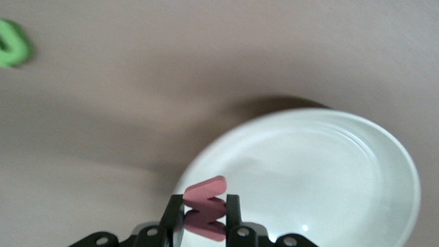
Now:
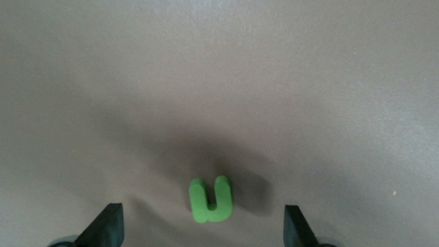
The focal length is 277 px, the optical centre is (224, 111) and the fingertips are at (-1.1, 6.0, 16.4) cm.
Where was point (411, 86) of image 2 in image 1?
out of view
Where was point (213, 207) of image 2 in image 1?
[7, 49]
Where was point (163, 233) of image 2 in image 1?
out of view
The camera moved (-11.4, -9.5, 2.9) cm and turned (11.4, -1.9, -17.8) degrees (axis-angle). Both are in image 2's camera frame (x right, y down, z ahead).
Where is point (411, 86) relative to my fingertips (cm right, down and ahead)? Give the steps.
Same point in image 1: out of view, so can't triangulate
Depth ~ 14.7 cm
Right of the camera = (x - centre x) * depth / focal length = (411 - 224) * 14.7 / 277 = 9.9 cm
Down from the camera = (y - centre y) * depth / focal length = (86 - 111) * 14.7 / 277 = -1.3 cm
From the fingertips = (right, down, depth) - fingertips = (9.9, -1.3, 14.7) - (-1.1, 6.0, 16.4) = (11.0, -7.3, -1.7) cm
Between the fingers? no
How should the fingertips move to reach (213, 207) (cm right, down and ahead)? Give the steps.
Same point in image 1: (7, 49)
Lens distortion: small
With the camera's turn undone = (7, 49) rotated by (-11.4, 1.9, 17.8) degrees = (50, 48)
Disparity in x = 50 - 213 = -163 px
Pixels from centre = 50 - 224 = -174 px
Depth = (focal length * move right - pixels from centre * move ahead) / disparity = (277 * (-11.4) - (-174) * 2.9) / (-163) = (-3157.8 - (-504.6)) / (-163) = -2653.2 / (-163) = 16.3 cm
Right of the camera = (x - centre x) * depth / focal length = (213 - 224) * 16.3 / 277 = -0.6 cm
Down from the camera = (y - centre y) * depth / focal length = (207 - 111) * 16.3 / 277 = 5.6 cm
From the fingertips = (right, down, depth) - fingertips = (-0.6, 5.6, 16.3) - (-1.1, 6.0, 16.4) = (0.5, -0.4, -0.1) cm
Between the fingers? yes
